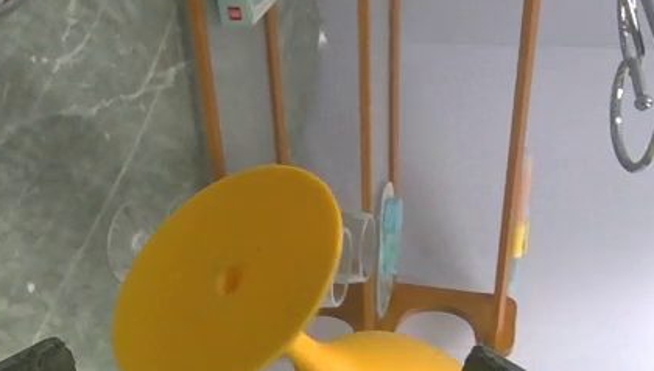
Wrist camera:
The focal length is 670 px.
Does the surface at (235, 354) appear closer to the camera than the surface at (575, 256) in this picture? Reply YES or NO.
YES.

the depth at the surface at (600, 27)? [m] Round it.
0.92

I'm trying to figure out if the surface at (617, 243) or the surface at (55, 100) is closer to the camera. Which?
surface at (55, 100)

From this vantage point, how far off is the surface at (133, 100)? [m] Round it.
0.53

